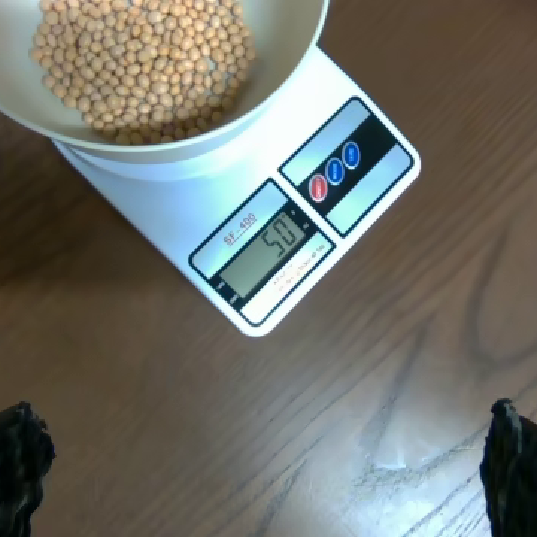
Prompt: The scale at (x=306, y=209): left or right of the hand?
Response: Right.

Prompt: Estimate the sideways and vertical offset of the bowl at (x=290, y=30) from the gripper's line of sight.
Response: 1.0 cm right / 7.3 cm up.

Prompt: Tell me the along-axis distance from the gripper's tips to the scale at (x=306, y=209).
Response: ~19.6 cm.

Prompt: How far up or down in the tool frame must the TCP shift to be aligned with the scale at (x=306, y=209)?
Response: 2.0 cm down.

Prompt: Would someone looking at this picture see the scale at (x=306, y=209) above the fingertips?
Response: Yes.

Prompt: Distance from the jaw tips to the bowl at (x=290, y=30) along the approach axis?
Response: ~19.1 cm.

